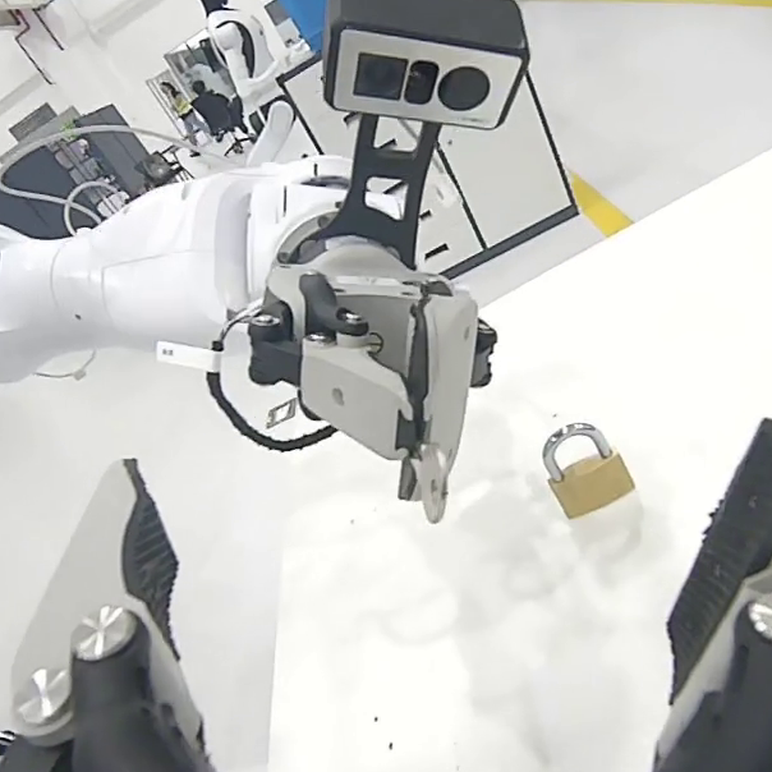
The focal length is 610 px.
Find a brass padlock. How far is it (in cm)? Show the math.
Pixel: (598, 479)
Edge pixels: (549, 484), (615, 451)
Apparent span = √((615 − 549)² + (484 − 451)²) = 74 px
Physical span ≈ 4.1 cm
Distance = focal length × physical span / apparent span = 610 × 4.1 / 74 = 33.8 cm
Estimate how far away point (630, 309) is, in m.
0.495
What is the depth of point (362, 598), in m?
0.421
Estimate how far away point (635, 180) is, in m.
2.404
